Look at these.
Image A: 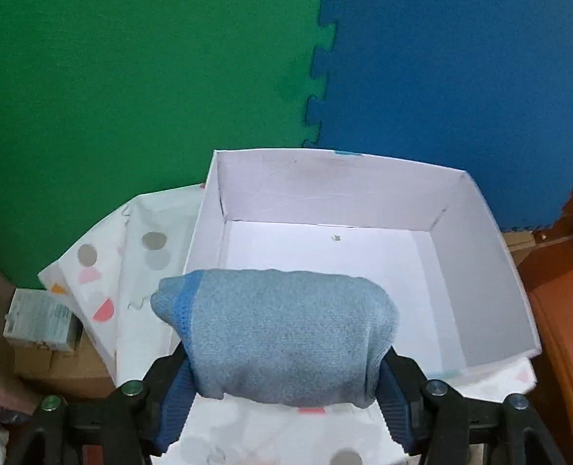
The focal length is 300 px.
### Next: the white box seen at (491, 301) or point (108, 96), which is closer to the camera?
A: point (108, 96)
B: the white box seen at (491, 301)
B: the white box seen at (491, 301)

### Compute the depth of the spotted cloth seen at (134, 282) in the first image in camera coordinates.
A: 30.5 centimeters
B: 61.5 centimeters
A: 30.5 centimeters

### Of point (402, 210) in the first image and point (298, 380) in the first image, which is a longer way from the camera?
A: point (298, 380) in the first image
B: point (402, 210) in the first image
B: point (402, 210) in the first image

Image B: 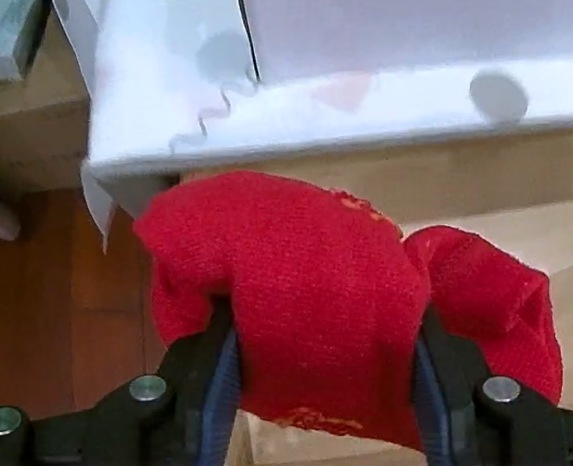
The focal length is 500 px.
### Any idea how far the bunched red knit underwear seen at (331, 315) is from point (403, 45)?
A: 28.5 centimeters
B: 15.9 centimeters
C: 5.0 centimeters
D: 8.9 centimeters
B: 15.9 centimeters

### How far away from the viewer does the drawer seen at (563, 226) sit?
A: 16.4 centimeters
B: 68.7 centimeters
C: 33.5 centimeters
C: 33.5 centimeters

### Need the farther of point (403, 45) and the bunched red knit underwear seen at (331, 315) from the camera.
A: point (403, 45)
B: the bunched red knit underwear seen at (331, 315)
A: point (403, 45)

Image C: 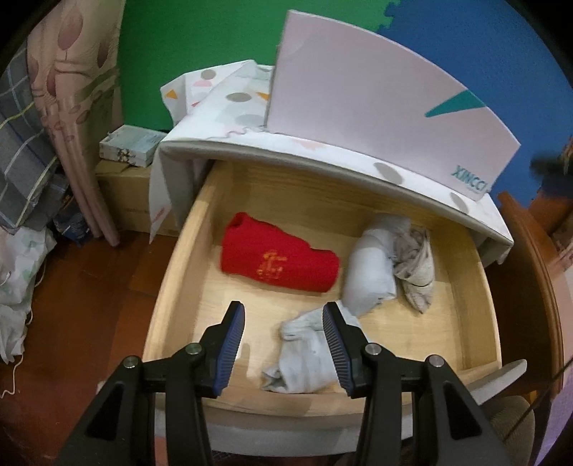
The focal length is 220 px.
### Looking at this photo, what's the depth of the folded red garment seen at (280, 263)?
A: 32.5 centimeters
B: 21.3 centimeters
B: 21.3 centimeters

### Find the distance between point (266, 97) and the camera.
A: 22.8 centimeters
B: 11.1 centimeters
A: 22.8 centimeters

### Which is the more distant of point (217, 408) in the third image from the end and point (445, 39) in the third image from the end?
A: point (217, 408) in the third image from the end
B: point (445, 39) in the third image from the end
B: point (445, 39) in the third image from the end

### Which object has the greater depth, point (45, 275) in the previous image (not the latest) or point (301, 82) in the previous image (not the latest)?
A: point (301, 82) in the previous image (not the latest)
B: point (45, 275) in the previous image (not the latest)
B: point (45, 275) in the previous image (not the latest)

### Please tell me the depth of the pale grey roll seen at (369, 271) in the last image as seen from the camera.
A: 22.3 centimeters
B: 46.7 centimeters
A: 22.3 centimeters

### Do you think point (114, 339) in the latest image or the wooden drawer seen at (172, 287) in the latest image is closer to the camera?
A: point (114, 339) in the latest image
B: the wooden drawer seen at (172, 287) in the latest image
B: the wooden drawer seen at (172, 287) in the latest image

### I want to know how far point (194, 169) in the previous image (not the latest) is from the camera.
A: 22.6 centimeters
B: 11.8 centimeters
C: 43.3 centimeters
A: 22.6 centimeters

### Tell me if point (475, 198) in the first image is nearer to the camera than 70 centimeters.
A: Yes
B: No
A: Yes

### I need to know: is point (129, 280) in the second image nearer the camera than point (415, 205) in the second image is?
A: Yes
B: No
B: No

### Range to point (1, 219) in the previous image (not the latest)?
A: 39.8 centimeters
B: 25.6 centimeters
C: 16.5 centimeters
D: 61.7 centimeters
D: 61.7 centimeters

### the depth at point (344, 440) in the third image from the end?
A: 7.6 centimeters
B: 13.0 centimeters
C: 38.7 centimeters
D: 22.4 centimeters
D: 22.4 centimeters

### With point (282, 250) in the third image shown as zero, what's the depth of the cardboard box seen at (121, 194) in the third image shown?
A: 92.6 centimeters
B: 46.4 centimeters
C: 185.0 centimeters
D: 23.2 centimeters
D: 23.2 centimeters

